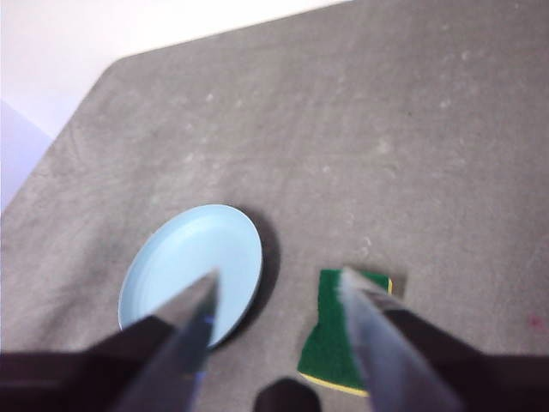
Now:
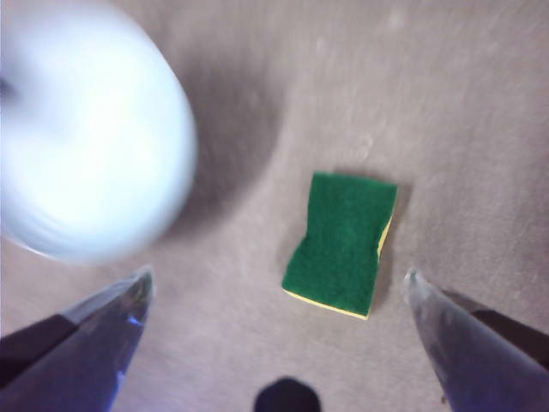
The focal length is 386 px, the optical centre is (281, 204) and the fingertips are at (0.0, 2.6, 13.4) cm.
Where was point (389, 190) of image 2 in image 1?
[383, 278]
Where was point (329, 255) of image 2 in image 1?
[336, 338]
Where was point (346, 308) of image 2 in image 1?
[351, 386]
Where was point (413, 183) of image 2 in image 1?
[407, 274]
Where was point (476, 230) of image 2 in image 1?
[463, 312]
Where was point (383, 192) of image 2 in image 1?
[379, 281]
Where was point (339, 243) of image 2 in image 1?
[343, 327]
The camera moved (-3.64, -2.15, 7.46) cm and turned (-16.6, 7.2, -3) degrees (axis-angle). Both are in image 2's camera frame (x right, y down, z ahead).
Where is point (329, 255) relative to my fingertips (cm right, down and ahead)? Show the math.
Same point in image 1: (336, 338)
Lens distortion: small
With the camera's turn undone = (336, 338) rotated by (16.6, -7.2, 3) degrees = (281, 222)
Parallax in x = 281 - 329 = -48 px
Pixels from centre = 281 - 281 = 0 px
Depth = (focal length * move right - pixels from centre * move ahead) / parallax = (386 * (-3.64) - 0 * 7.46) / (-48) = (-1405.04 - 0) / (-48) = -1405.04 / (-48) = 29.3 cm
Right of the camera = (x - centre x) * depth / focal length = (329 - 281) * 29.3 / 386 = 3.6 cm
Down from the camera = (y - centre y) * depth / focal length = (255 - 204) * 29.3 / 386 = 3.9 cm
From the fingertips = (right, down, depth) - fingertips = (3.6, 3.9, 29.3) - (0.0, 2.6, 13.4) = (3.6, 1.3, 15.9) cm
Between the fingers? no
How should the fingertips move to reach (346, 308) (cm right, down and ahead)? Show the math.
Same point in image 1: (351, 386)
Lens distortion: small
With the camera's turn undone = (351, 386) rotated by (16.6, -7.2, 3) degrees = (292, 263)
Parallax in x = 292 - 346 = -54 px
Pixels from centre = 292 - 281 = 11 px
Depth = (focal length * move right - pixels from centre * move ahead) / parallax = (386 * (-3.64) - 11 * 7.46) / (-54) = (-1405.04 - 82.06) / (-54) = -1487.1 / (-54) = 27.5 cm
Right of the camera = (x - centre x) * depth / focal length = (346 - 281) * 27.5 / 386 = 4.6 cm
Down from the camera = (y - centre y) * depth / focal length = (308 - 204) * 27.5 / 386 = 7.4 cm
From the fingertips = (right, down, depth) - fingertips = (4.6, 7.4, 27.5) - (0.0, 2.6, 13.4) = (4.6, 4.8, 14.1) cm
Between the fingers? no
